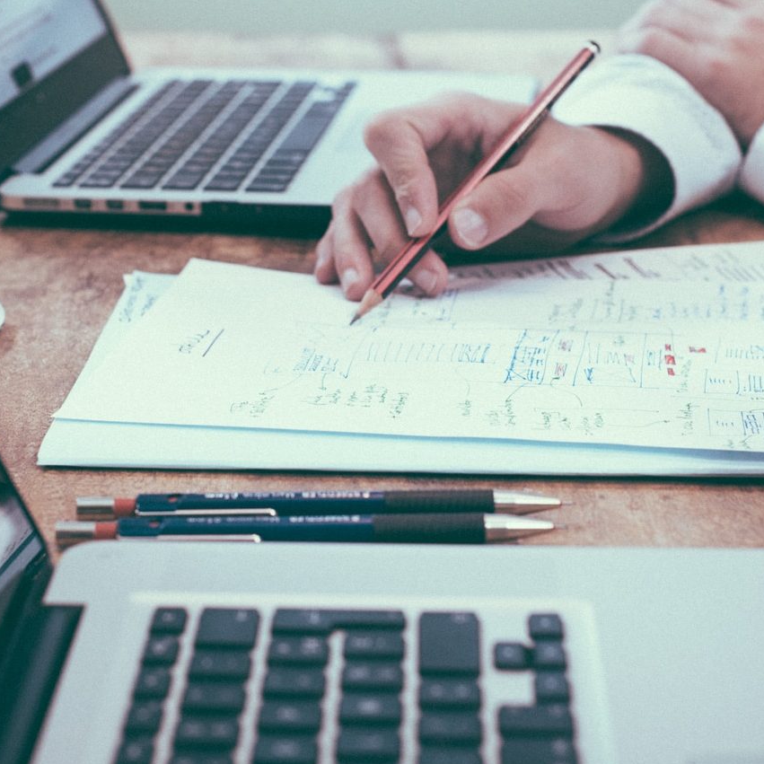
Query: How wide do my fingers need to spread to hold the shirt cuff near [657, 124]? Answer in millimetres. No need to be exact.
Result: Approximately 77 mm
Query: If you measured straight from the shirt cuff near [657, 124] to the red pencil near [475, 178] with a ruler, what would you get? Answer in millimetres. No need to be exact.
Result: Approximately 106 mm
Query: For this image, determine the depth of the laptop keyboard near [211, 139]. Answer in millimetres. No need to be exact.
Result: Approximately 676 mm
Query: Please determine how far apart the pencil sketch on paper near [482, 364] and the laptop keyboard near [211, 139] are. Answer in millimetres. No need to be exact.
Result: Approximately 223 mm
